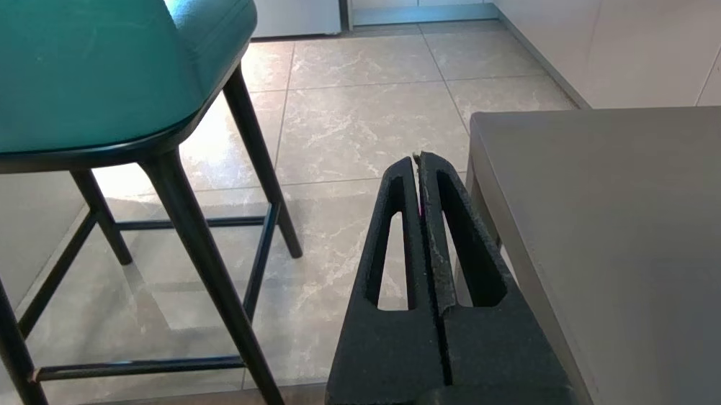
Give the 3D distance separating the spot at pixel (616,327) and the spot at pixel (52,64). approximately 460 mm
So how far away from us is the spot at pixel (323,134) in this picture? approximately 1512 mm
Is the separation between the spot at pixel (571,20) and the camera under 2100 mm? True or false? true
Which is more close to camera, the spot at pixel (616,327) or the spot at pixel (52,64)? the spot at pixel (616,327)
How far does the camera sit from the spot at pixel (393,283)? approximately 1013 mm
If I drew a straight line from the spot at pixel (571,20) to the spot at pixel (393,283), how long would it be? approximately 1060 mm
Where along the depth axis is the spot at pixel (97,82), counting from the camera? approximately 417 mm
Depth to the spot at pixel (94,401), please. approximately 847 mm
